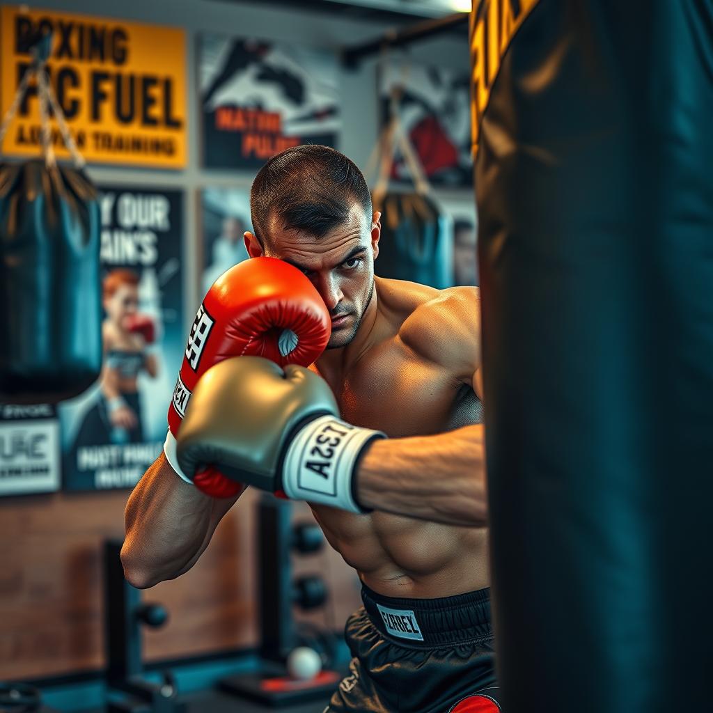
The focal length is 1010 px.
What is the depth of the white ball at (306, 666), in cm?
419.5
